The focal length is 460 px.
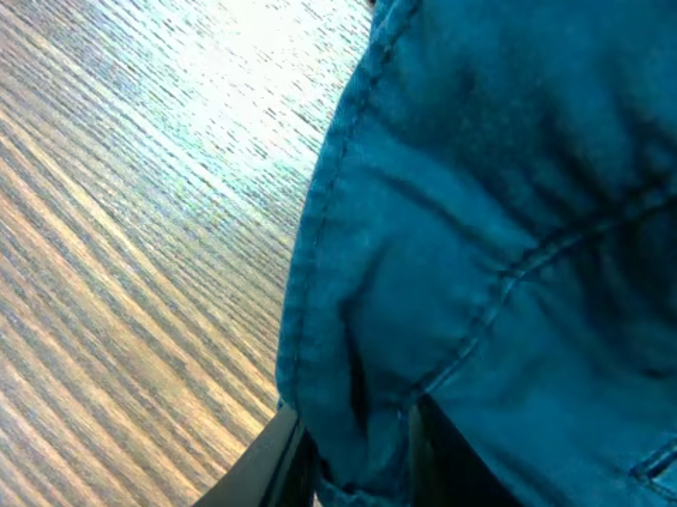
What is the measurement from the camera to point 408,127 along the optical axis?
12.9 cm

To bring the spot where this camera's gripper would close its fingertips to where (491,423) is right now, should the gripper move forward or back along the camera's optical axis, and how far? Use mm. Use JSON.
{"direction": "forward", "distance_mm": 33}

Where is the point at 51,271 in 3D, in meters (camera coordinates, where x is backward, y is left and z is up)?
(-0.133, 0.081, -0.005)

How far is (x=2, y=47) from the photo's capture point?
132 millimetres

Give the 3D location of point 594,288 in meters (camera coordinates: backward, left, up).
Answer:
(-0.129, -0.075, -0.010)

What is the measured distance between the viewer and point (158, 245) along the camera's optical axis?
0.131 metres

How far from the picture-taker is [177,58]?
12.9cm

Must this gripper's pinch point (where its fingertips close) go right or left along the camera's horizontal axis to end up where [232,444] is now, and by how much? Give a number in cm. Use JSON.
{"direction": "left", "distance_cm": 3.5}

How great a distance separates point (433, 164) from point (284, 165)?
0.042 metres

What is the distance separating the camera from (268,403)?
130mm

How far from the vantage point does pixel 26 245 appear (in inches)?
5.24

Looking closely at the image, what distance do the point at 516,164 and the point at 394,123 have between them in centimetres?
3.7

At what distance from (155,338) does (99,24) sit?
89 mm

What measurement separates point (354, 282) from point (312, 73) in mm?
59

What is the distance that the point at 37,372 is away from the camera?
13.4 cm

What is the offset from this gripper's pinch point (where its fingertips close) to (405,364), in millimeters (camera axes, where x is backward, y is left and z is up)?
(-31, -14, 3)

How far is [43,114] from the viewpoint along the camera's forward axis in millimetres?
132

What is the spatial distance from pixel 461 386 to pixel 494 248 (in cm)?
4.1

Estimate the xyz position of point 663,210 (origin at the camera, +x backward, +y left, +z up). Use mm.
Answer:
(-128, -96, 13)

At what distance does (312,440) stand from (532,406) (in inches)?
3.20

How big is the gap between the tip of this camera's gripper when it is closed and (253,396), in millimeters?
46

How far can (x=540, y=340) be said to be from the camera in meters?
0.130
